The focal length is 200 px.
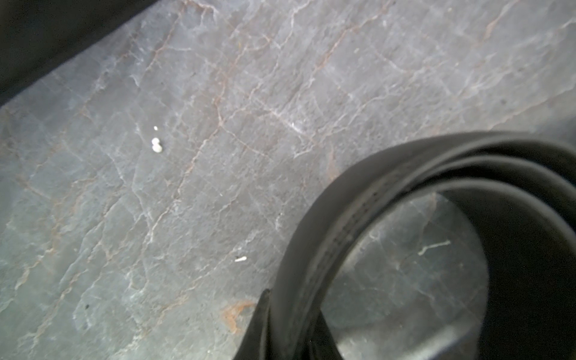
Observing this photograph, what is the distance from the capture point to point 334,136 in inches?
3.62

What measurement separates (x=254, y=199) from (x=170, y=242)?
4.6 cm

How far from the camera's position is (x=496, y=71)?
0.289ft

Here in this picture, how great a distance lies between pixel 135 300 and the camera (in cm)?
9.9

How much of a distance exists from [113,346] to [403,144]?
165 millimetres

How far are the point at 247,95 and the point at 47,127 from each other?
0.098 meters

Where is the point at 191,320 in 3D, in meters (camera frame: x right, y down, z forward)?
(-0.046, 0.064, 0.098)

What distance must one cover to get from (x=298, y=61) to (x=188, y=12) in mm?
55

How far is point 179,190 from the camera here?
0.096 metres

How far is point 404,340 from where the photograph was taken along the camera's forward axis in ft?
0.310

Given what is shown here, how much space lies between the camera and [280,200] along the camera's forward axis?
9.4 cm

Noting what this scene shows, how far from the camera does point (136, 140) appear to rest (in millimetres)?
96

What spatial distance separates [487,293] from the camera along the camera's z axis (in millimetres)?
92

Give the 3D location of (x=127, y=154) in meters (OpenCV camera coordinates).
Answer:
(-0.076, -0.012, 0.096)
